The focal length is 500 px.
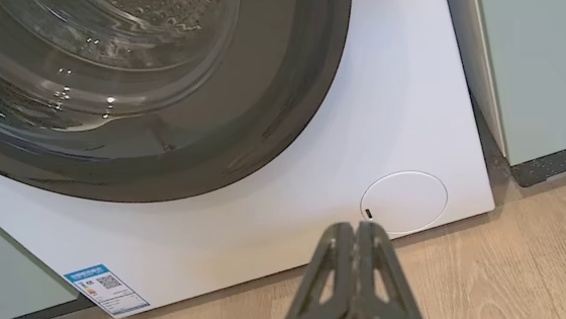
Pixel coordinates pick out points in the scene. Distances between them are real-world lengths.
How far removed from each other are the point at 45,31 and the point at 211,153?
0.205m

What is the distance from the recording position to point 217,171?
0.558m

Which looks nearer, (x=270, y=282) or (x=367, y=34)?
(x=367, y=34)

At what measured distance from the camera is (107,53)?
1.783 ft

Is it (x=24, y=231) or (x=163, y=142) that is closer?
(x=163, y=142)

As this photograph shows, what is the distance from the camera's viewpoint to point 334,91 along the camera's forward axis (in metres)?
0.531

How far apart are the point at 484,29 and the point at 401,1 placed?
10.3 centimetres

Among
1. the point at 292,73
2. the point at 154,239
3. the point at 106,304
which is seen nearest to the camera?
the point at 292,73

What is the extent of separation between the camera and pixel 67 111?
1.859 feet

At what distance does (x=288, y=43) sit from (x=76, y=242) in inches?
16.61

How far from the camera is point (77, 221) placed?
67.3cm

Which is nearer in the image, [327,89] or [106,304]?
[327,89]

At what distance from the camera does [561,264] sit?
0.573m

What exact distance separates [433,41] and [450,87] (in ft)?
0.202

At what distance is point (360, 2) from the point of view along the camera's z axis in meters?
0.469

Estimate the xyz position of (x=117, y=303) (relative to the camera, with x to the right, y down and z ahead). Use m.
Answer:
(-0.247, 0.217, 0.793)

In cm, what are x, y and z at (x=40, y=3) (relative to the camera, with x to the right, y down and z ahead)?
(-23.4, -15.2, 51.4)

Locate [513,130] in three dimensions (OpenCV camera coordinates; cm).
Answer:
(28.0, -3.6, 57.5)

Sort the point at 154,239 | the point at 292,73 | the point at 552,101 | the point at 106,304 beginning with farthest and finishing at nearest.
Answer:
the point at 106,304 → the point at 154,239 → the point at 552,101 → the point at 292,73

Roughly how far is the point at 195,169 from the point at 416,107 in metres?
0.253

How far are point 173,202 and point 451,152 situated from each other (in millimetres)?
347

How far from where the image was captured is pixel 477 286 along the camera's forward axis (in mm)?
604

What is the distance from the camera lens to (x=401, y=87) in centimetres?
52.7
